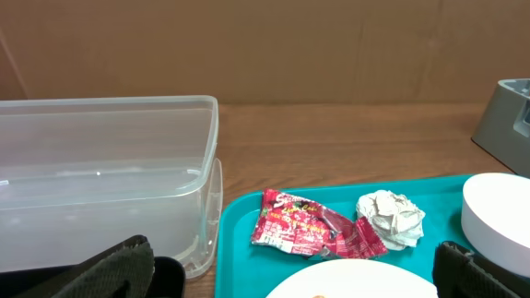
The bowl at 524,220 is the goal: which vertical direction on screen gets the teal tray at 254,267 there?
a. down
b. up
b.

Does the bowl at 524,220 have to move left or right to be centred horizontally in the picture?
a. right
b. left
b.

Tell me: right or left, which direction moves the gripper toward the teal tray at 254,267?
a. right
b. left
b.

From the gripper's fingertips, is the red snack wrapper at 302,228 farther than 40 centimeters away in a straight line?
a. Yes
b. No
b.

